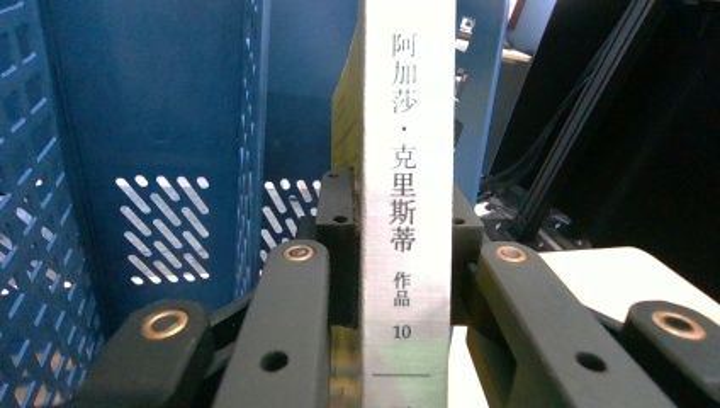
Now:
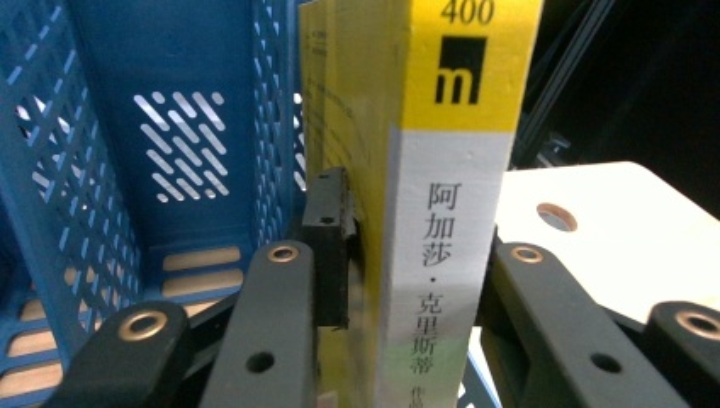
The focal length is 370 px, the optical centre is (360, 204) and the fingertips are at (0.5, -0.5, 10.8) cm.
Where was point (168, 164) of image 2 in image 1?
[146, 246]
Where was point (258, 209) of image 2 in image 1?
[237, 294]
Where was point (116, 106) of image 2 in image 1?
[96, 188]
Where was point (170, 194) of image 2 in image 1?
[146, 277]
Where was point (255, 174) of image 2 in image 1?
[236, 260]
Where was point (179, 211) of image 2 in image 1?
[153, 295]
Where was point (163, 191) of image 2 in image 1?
[139, 273]
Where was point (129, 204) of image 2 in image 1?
[98, 288]
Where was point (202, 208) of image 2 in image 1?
[179, 291]
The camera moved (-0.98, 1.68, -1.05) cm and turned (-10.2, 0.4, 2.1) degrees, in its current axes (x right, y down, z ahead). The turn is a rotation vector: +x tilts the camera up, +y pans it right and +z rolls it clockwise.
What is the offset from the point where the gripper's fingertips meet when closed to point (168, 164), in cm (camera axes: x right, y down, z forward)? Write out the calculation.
In image 1: (146, 246)
Lens distortion: small
Corrected for the turn = (146, 246) rotated by (10.2, -0.4, -2.1) degrees = (144, 188)
Disparity in x = 144 - 168 = -24 px
Pixels from centre = 144 - 360 = -216 px
Depth = (focal length × move right - pixels from centre × move ahead) / disparity = (370 × (-0.98) - (-216) × (-1.05)) / (-24) = (-362.6 - 226.8) / (-24) = -589.4 / (-24) = 24.6 cm
Right of the camera = (x - centre x) × depth / focal length = (168 - 360) × 24.6 / 370 = -12.8 cm
Down from the camera = (y - centre y) × depth / focal length = (164 - 204) × 24.6 / 370 = -2.7 cm
Offset = (right, down, depth) - fingertips = (-12.8, -2.7, 24.6) - (0.5, -0.5, 10.8) = (-13.3, -2.2, 13.8) cm
If I closed now, would that point be between the fingertips? no
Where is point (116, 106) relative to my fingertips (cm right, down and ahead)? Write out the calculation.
In image 1: (96, 188)
Lens distortion: small
Corrected for the turn = (96, 188) rotated by (10.2, -0.4, -2.1) degrees = (85, 131)
Disparity in x = 85 - 116 = -31 px
Pixels from centre = 85 - 360 = -275 px
Depth = (focal length × move right - pixels from centre × move ahead) / disparity = (370 × (-0.98) - (-275) × (-1.05)) / (-31) = (-362.6 - 288.75) / (-31) = -651.35 / (-31) = 21.0 cm
Right of the camera ≈ -14.0 cm
Down from the camera ≈ -5.6 cm
Offset = (right, down, depth) - fingertips = (-14.0, -5.6, 21.0) - (0.5, -0.5, 10.8) = (-14.5, -5.1, 10.2) cm
If I closed now, would that point be between the fingertips? no
